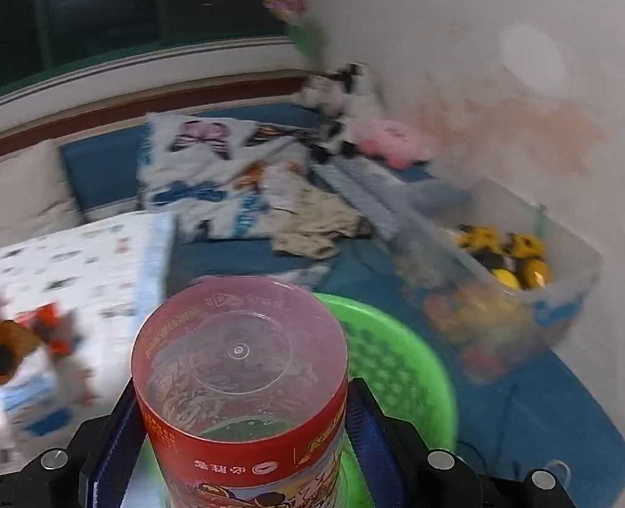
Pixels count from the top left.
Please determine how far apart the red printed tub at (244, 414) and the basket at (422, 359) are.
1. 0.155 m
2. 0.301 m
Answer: 2.
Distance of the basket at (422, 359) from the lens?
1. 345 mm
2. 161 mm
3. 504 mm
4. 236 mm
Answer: 1.
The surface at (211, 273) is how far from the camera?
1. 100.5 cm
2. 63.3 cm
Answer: 1.
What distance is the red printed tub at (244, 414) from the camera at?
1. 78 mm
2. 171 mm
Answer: 1.
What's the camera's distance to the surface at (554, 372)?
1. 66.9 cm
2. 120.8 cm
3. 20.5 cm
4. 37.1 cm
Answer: 1.
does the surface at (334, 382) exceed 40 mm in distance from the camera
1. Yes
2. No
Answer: 1.
